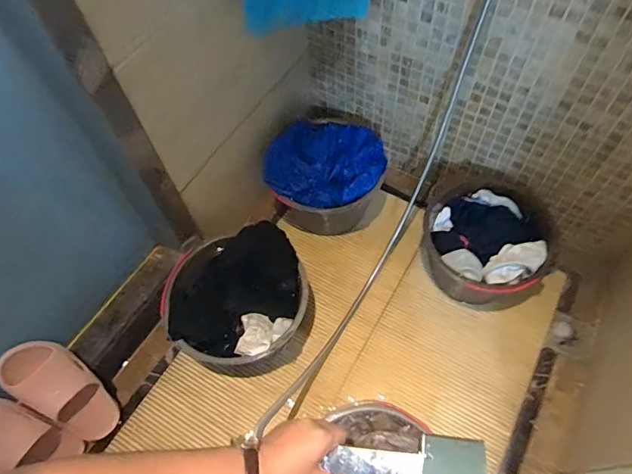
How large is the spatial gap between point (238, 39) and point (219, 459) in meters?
0.67

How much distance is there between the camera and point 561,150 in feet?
2.91

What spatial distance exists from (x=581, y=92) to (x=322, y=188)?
0.53 metres

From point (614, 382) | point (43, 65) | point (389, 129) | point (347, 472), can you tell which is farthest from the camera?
point (389, 129)

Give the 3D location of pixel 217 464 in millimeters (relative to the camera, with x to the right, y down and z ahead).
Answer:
(-95, 222, 446)

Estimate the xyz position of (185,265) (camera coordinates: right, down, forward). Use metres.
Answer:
(-0.250, 0.055, 0.888)

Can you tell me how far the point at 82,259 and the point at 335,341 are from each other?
51.4cm

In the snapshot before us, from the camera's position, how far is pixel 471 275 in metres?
0.89

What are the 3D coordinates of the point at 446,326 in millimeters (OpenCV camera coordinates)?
(293, 201, 988)

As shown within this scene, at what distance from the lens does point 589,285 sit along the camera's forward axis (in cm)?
101.2

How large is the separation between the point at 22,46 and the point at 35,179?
204 millimetres

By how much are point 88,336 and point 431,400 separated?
2.231 ft

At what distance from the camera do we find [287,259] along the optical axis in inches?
35.09

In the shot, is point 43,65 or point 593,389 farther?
point 593,389

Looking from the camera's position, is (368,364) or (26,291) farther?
(368,364)

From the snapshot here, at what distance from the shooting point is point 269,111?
104.0 cm

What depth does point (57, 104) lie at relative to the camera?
62.3 centimetres

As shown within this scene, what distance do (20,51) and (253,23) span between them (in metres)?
0.32

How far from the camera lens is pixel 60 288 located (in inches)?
31.80

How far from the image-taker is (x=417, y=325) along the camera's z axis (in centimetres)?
99.6

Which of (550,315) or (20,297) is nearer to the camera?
(20,297)

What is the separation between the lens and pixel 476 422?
0.86 meters

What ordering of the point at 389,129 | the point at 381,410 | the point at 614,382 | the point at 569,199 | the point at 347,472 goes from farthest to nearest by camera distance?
the point at 389,129
the point at 569,199
the point at 614,382
the point at 381,410
the point at 347,472
